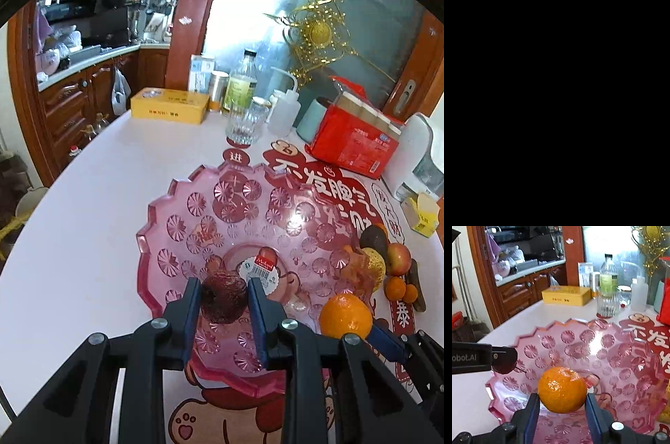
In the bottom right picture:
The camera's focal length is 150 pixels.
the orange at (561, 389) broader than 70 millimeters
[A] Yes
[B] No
B
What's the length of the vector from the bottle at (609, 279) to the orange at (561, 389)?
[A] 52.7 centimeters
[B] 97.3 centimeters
A
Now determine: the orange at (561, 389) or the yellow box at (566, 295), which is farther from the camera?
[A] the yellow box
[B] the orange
A
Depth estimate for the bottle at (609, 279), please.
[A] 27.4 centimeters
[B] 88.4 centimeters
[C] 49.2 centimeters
C
